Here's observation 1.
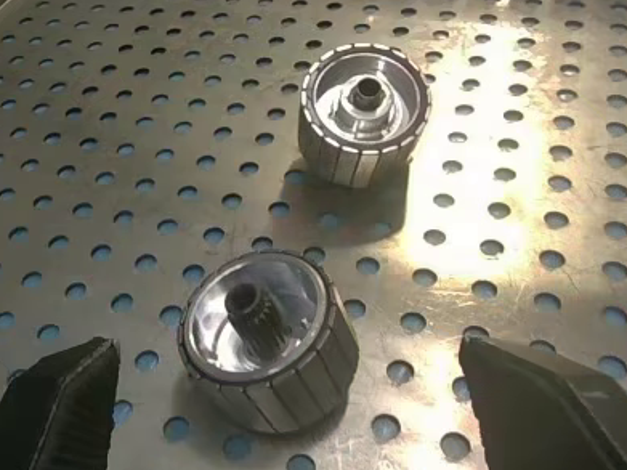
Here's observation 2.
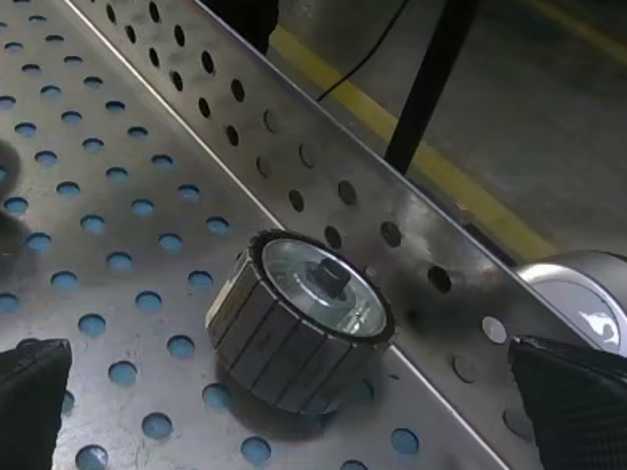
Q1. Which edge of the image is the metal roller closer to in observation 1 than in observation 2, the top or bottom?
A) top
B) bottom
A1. A

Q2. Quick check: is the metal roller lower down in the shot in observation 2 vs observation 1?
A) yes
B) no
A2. A

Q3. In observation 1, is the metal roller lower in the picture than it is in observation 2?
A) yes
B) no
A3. B

